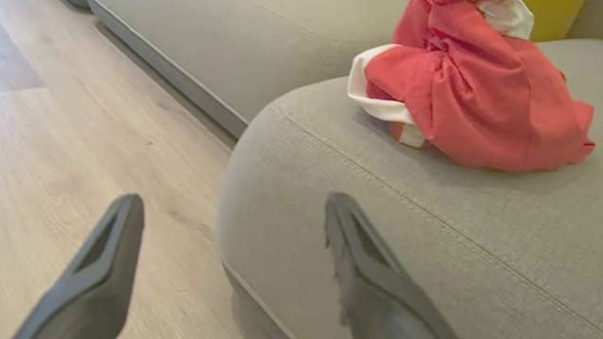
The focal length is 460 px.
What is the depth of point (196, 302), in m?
0.680
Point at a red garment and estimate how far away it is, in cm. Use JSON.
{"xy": [476, 83], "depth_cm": 38.0}
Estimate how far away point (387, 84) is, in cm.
43.0
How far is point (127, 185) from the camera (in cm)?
89.0
